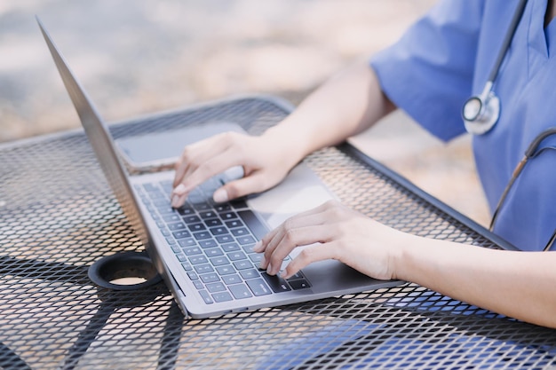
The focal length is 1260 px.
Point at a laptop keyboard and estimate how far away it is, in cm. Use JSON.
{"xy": [216, 244], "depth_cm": 127.1}
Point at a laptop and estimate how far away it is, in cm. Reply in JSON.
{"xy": [213, 228], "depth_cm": 130.8}
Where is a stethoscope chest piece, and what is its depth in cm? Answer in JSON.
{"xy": [480, 113], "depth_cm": 140.0}
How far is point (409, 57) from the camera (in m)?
1.57
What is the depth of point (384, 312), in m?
1.17
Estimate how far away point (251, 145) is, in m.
1.42
